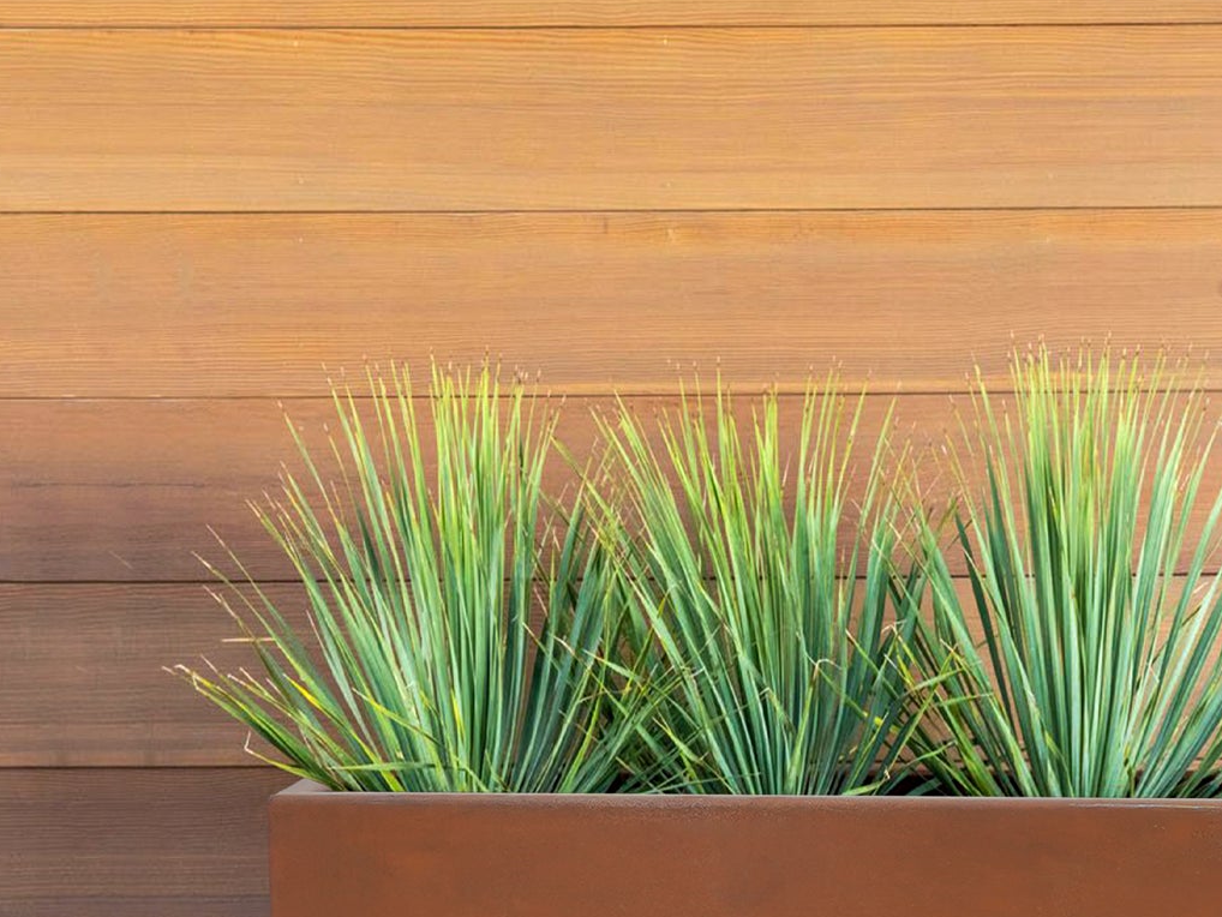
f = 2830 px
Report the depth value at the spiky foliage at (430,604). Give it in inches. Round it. 105 inches
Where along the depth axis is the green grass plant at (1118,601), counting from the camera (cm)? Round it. 264 centimeters
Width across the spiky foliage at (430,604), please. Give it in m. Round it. 0.42 meters
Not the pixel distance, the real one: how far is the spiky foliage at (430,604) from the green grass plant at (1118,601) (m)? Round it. 0.65 meters
